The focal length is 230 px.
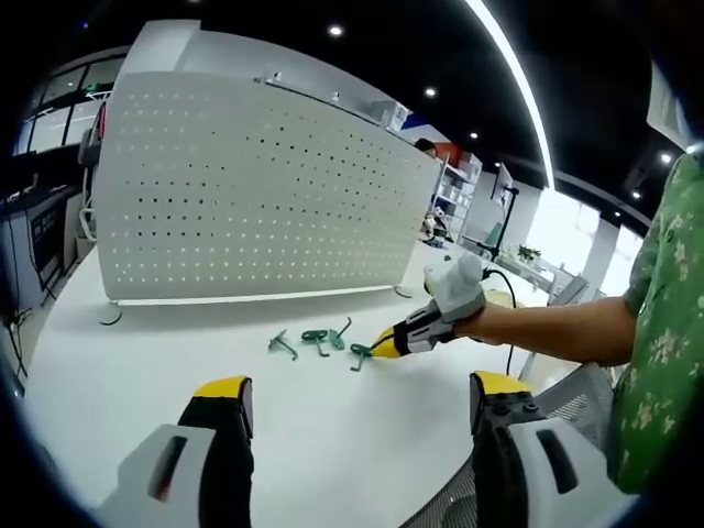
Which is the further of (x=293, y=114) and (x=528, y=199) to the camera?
(x=528, y=199)

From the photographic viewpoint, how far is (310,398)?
9.96 inches

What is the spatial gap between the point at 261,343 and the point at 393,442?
23.0 centimetres

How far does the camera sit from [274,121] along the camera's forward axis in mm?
286

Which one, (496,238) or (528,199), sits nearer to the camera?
(496,238)

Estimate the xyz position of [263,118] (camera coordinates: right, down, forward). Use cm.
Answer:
(-14.1, -22.6, 27.4)

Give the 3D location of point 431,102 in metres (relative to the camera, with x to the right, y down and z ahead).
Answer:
(1.228, -2.768, 2.995)

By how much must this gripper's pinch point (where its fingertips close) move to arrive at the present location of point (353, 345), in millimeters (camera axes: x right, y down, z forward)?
(-4, 71, 234)

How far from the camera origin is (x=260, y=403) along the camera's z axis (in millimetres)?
222

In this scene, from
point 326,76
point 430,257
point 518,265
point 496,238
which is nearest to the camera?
point 430,257

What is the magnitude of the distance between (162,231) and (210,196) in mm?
96

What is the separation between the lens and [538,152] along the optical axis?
3.099m

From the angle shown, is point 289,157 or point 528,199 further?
point 528,199

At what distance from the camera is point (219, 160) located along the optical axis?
26.8 centimetres

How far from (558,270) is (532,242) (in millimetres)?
958

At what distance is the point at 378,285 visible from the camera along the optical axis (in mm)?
619

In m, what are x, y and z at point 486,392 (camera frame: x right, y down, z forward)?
(0.059, 0.056, 0.083)

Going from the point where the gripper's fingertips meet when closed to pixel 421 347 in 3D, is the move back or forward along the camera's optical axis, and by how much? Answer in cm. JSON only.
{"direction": "forward", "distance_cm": 17.1}

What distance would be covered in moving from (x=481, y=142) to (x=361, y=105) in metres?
2.777

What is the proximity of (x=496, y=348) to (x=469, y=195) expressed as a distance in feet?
15.845

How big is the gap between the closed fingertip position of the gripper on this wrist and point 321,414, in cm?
17.0

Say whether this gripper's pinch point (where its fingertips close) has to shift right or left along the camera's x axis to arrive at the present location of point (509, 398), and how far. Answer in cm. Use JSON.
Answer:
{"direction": "right", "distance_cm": 6.8}

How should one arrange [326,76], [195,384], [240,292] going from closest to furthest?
[195,384] → [240,292] → [326,76]

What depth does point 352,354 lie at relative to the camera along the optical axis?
1.169 ft

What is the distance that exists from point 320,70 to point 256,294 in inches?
122.15

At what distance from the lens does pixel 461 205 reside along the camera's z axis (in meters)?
4.270

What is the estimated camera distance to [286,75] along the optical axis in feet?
6.339
